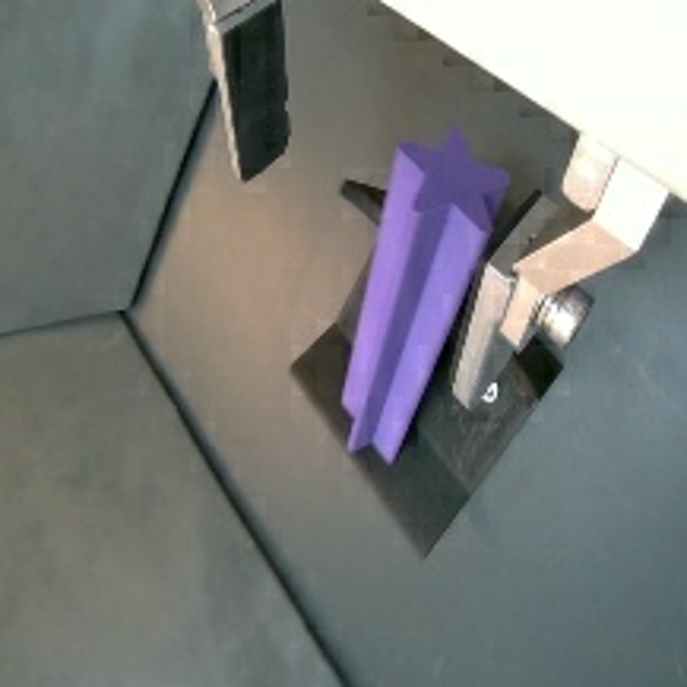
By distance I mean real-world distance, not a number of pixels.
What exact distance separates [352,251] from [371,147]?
0.169 ft

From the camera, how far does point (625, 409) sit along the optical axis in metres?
0.256

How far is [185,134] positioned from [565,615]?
1.180 ft

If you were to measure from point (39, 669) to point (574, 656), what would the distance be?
0.358 m

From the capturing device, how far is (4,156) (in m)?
0.376

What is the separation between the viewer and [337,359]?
321mm

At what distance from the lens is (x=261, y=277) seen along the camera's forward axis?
37.0 centimetres

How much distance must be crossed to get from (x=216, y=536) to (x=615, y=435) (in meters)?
0.282

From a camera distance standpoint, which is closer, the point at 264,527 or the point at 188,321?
the point at 264,527

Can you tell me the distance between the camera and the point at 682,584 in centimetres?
25.0

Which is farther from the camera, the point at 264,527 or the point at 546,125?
the point at 264,527

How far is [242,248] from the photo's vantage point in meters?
0.376

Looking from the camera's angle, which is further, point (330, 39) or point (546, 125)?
point (330, 39)

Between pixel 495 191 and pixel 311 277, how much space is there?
0.182 meters

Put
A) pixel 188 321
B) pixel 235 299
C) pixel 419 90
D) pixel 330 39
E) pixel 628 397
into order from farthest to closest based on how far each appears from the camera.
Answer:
pixel 188 321
pixel 235 299
pixel 330 39
pixel 419 90
pixel 628 397

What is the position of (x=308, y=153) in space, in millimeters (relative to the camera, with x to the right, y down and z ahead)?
(-24, -98, 340)

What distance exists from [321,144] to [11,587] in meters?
0.339

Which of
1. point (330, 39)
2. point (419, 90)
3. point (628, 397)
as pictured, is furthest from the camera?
point (330, 39)

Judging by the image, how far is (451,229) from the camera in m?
0.181

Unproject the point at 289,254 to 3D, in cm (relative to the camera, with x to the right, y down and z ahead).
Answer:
(-3.9, -4.8, 35.4)

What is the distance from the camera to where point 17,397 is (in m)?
0.419

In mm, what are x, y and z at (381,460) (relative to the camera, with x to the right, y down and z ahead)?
(23, 53, 298)

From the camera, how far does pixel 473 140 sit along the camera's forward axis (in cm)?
28.5
